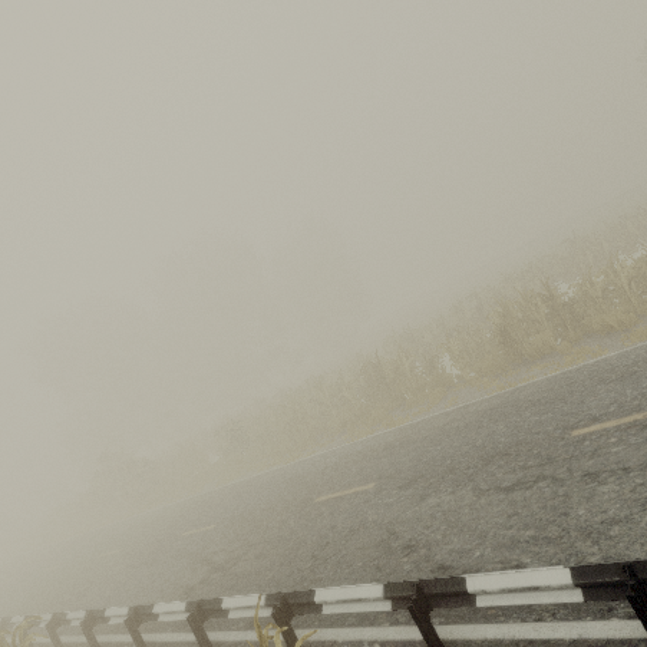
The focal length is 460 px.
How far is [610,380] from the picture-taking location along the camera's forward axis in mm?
8672

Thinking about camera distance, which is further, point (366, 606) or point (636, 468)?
point (636, 468)

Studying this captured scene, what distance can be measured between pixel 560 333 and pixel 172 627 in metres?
12.5

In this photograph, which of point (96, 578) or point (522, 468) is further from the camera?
point (96, 578)

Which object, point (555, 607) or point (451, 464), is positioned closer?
point (555, 607)

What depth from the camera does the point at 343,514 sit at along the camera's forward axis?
9342mm

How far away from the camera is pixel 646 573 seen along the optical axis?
3.67 metres

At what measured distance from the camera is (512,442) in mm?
8333

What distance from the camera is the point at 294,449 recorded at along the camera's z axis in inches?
731

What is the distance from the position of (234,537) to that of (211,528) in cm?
206

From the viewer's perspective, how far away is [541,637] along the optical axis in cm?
455

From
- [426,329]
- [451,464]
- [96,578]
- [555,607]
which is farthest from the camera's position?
[426,329]

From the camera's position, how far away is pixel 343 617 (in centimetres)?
641

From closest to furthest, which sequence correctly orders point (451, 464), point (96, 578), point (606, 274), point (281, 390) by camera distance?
point (451, 464), point (606, 274), point (96, 578), point (281, 390)

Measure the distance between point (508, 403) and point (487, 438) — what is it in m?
1.64

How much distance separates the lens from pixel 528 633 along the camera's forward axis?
15.3ft

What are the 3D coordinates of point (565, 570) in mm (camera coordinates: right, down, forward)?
(2035, 2059, 4064)

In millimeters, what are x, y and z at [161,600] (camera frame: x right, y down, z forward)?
(-3546, 5971, 10368)

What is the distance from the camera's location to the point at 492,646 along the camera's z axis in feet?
15.7

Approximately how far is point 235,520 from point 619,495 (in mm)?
9823
